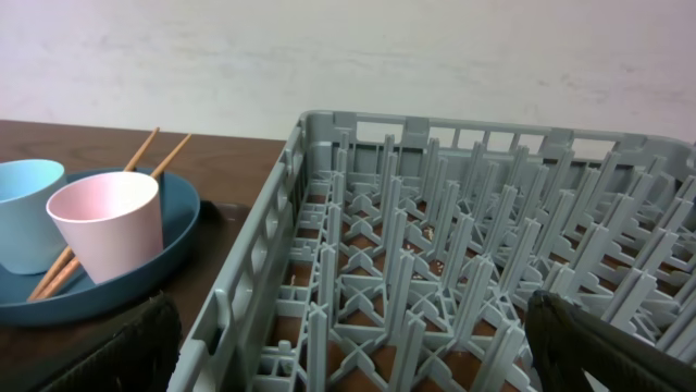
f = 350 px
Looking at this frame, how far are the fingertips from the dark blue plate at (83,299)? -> about 0.245 m
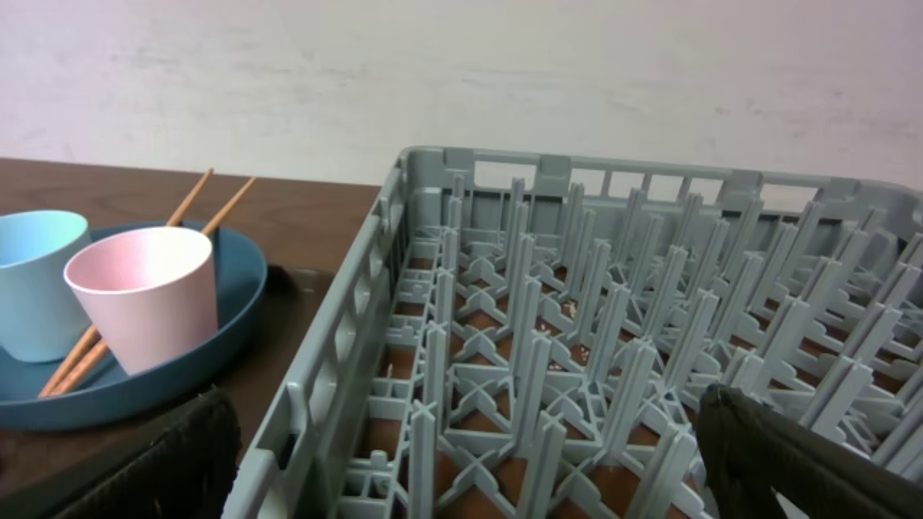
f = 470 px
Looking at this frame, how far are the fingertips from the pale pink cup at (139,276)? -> about 0.295 m
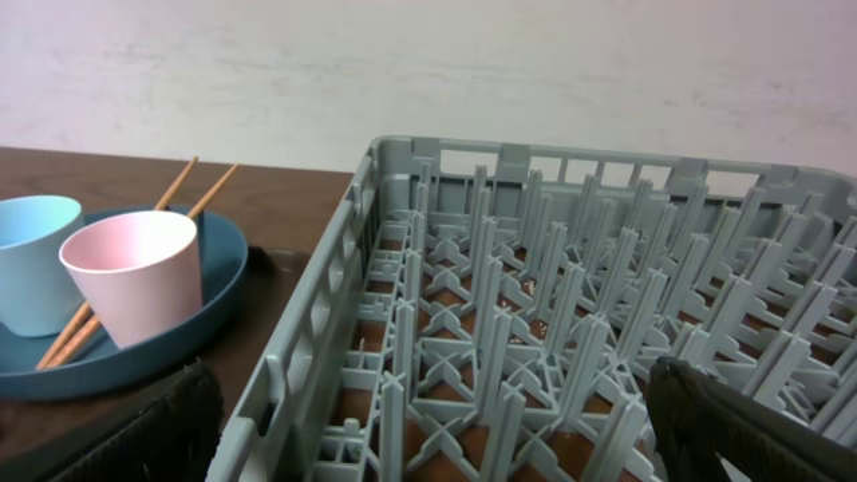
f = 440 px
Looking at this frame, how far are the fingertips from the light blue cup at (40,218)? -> about 0.359 m
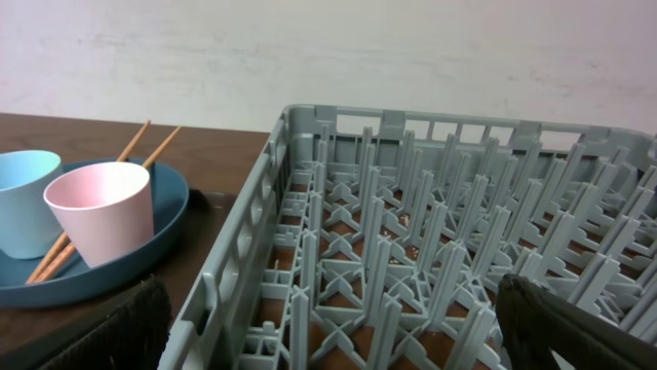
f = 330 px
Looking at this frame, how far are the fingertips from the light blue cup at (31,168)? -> about 0.358 m
